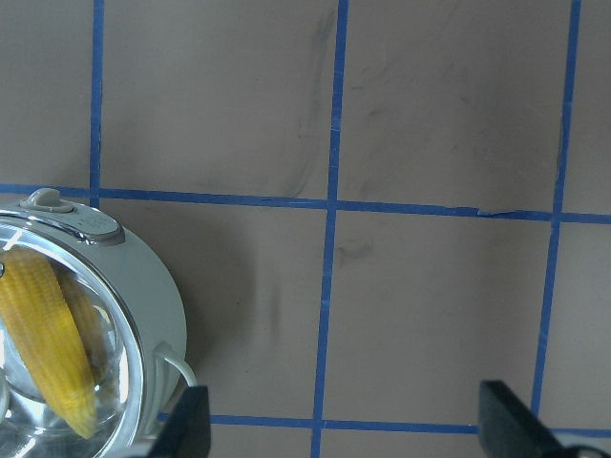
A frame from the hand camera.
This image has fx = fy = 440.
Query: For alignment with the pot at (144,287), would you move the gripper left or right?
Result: left
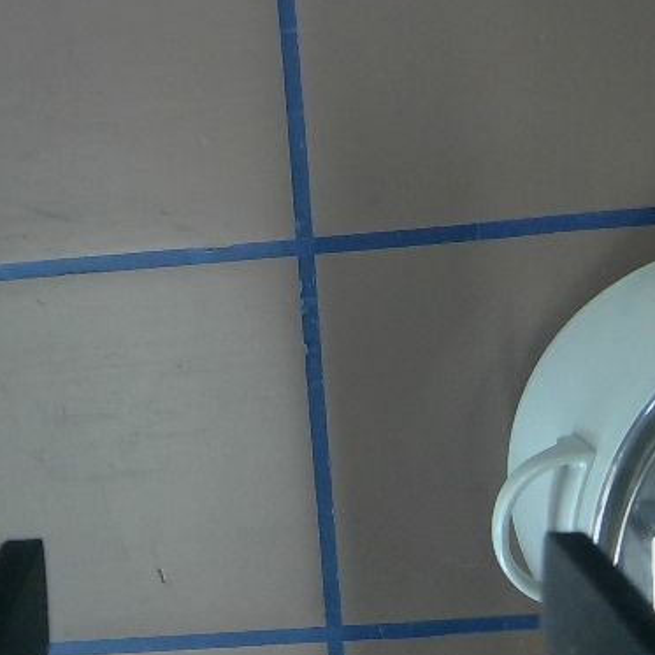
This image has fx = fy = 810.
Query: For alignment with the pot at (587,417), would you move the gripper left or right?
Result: right
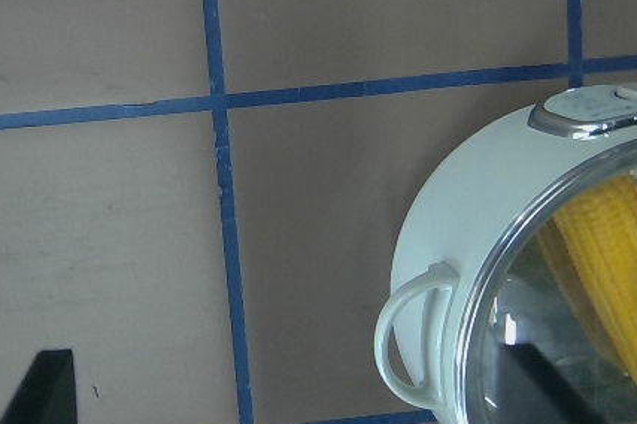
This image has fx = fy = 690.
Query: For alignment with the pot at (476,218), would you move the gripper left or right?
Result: right
